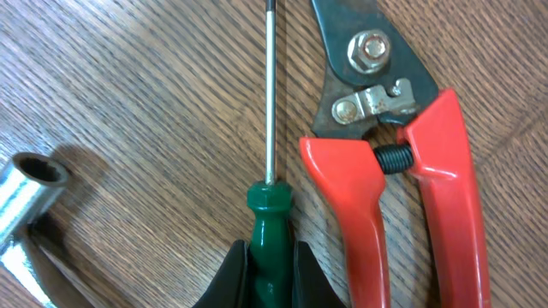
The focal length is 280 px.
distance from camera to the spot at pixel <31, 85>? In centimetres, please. Roughly 8.9 centimetres.
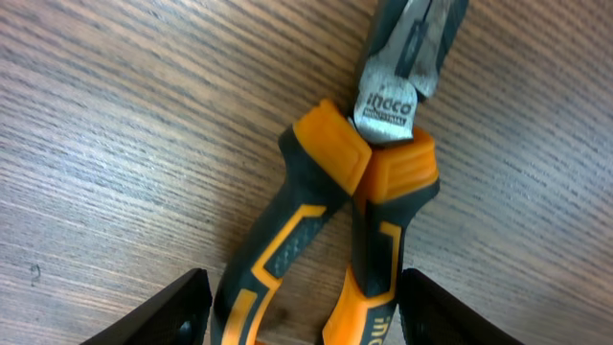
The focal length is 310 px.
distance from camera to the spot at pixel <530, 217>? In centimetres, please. Roughly 10.7 centimetres.
